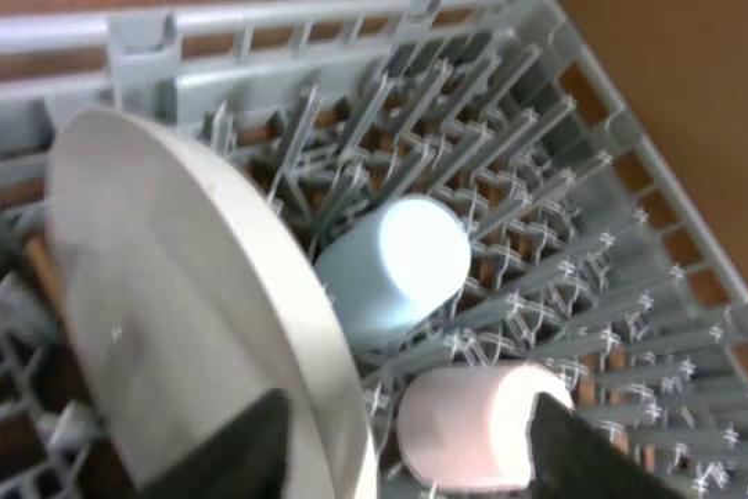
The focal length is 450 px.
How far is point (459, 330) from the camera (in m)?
0.334
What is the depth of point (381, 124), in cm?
36.9
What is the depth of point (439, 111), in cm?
40.1
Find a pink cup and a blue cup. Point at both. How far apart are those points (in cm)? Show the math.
Pink cup: at (473, 415), depth ≈ 22.3 cm
Blue cup: at (388, 264), depth ≈ 22.0 cm
Difference across the image ≈ 8.6 cm
Depth difference = 22.3 - 22.0 = 0.3 cm
Total distance = √(difference across the image² + depth difference²) = √(8.6² + 0.3²) = 8.6 cm
